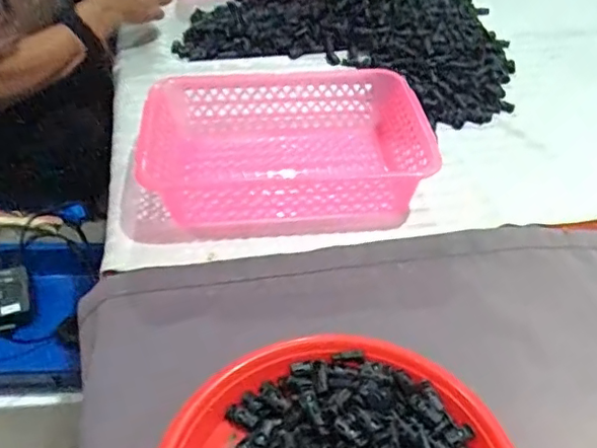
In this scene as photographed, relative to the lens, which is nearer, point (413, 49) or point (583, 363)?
point (583, 363)

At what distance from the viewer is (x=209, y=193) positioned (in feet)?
1.948

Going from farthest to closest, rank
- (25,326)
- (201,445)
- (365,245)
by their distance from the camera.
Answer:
1. (25,326)
2. (365,245)
3. (201,445)

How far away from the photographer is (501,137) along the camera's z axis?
30.55 inches

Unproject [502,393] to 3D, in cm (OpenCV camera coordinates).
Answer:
(17.7, 14.7, 51.0)

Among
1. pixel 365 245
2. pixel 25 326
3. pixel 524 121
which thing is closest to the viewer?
pixel 365 245

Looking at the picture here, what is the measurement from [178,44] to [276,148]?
352 millimetres

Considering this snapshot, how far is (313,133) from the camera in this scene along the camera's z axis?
2.526 ft

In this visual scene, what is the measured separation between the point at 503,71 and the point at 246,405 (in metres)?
0.654

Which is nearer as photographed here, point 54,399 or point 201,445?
point 201,445

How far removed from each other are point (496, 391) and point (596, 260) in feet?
0.658

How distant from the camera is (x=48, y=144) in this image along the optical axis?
37.13 inches

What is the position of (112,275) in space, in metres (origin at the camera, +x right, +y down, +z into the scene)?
(-0.185, 0.051, 0.595)

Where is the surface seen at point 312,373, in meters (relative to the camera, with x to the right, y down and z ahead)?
(0.012, 0.121, 0.482)

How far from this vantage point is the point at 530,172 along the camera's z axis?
28.40 inches

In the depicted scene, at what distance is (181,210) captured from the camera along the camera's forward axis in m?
0.612

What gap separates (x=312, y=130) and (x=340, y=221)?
0.573 ft

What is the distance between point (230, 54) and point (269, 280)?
507 mm

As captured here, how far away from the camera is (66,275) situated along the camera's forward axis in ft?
3.118

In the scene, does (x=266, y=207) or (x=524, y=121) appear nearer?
(x=266, y=207)

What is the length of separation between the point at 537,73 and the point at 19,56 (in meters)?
0.752

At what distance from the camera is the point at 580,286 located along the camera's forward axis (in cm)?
58.1

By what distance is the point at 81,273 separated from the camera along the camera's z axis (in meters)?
0.957
